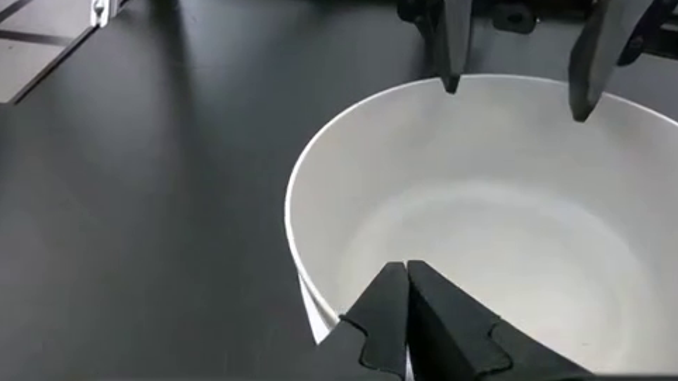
[request] ok so the top bowl seen at 526,256 and point 452,48, which one is further away from the camera in this shot
[reply] The top bowl seen at 526,256.
[request] what's the real distance the top bowl seen at 526,256 to point 563,279
[reply] 0.7 inches.
[request] Compute the norm of the vector from point 41,128 to point 452,48.
[reply] 13.8 inches.
[request] which one is more distant point 34,59 or point 491,170
[reply] Point 34,59.
[request] How much more distant than point 221,225 is point 41,128?
[reply] 2.7 inches.
[request] Along the viewing direction, how far away is point 563,279?
[reply] 7.9 inches.
